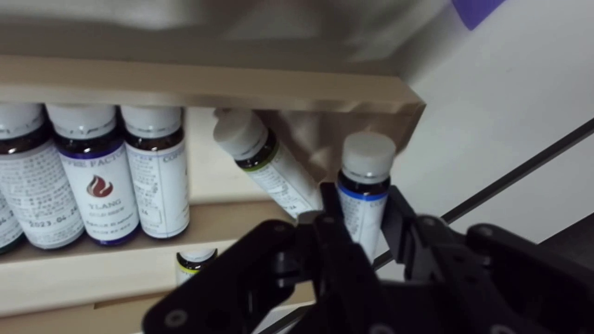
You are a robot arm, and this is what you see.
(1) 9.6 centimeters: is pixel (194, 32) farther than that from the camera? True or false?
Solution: True.
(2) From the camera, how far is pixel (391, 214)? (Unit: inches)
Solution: Pixel (391, 214) appears at a camera distance of 5.8 inches.
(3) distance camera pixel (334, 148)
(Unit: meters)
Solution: The distance from the camera to pixel (334, 148) is 0.197 meters.
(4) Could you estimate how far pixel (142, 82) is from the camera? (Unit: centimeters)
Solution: The range from the camera to pixel (142, 82) is 12.4 centimeters.
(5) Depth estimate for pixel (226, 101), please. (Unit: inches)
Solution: Seen from the camera, pixel (226, 101) lies at a depth of 5.1 inches.
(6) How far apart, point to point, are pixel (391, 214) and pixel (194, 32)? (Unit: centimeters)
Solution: The distance from pixel (391, 214) to pixel (194, 32) is 11.2 centimeters.
